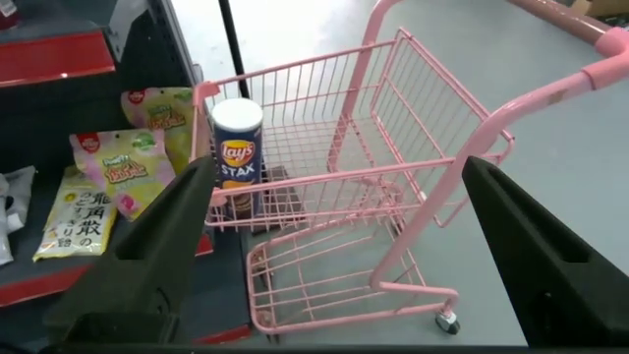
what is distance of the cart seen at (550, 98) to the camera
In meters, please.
0.40

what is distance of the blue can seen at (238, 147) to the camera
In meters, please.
0.43

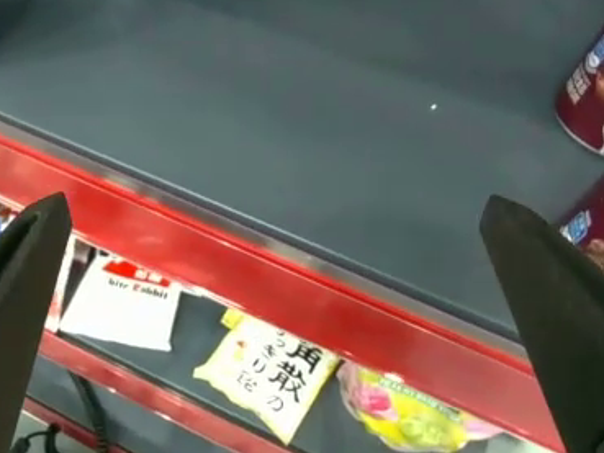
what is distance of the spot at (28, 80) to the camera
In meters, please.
0.28

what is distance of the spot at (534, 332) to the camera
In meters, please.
0.11

